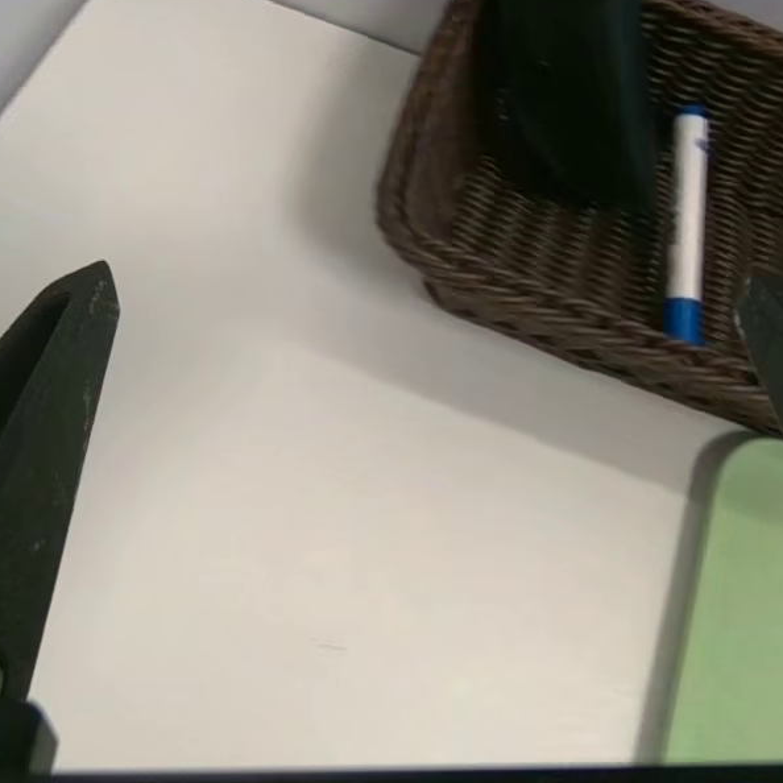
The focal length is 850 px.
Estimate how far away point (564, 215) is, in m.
0.488
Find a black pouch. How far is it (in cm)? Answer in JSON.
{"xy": [566, 32], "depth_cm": 39.4}
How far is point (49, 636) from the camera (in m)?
0.364
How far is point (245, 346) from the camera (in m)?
0.434
